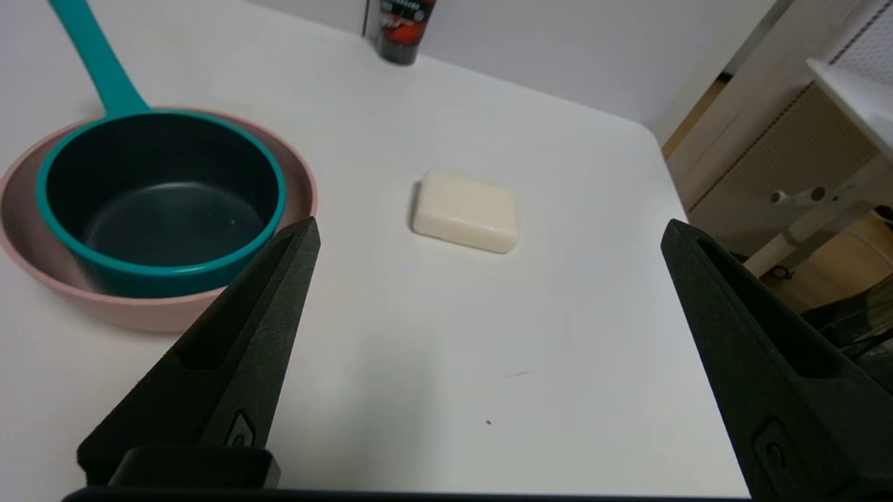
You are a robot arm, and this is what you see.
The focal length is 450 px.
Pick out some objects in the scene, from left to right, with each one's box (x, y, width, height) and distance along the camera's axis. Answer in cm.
1. pink bowl: [0, 110, 317, 221]; 22.1 cm
2. teal saucepan: [36, 0, 250, 298]; 29.2 cm
3. white soap bar: [413, 170, 106, 83]; 36.2 cm

